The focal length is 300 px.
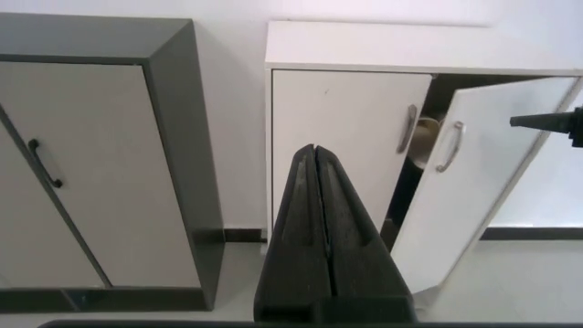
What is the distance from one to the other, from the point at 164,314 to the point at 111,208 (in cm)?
43.4

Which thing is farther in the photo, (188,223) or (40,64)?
(188,223)

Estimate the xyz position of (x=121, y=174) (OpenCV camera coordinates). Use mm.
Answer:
(-334, 22, 585)

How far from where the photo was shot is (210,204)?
2.864ft

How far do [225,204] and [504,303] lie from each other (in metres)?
0.98

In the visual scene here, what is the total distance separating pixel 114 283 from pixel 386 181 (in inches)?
29.46

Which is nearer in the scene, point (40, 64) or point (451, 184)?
point (40, 64)

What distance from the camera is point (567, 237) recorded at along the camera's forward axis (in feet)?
3.85

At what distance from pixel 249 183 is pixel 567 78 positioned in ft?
2.56

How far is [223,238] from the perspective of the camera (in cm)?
105.7

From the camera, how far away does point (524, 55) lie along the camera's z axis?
55.2 centimetres

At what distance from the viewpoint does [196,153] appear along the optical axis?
731mm

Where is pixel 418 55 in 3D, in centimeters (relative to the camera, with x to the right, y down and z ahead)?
(21.8, -18.8, 51.7)

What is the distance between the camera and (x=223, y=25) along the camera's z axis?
0.69 m

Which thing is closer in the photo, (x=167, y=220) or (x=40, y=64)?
(x=40, y=64)

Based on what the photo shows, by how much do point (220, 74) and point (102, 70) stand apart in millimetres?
318

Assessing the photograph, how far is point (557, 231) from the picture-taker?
1.16 m

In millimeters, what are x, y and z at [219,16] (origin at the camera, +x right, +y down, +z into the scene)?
(-162, -331, 675)

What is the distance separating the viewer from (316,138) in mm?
538

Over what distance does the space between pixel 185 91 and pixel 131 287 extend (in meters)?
0.56

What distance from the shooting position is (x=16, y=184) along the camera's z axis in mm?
587
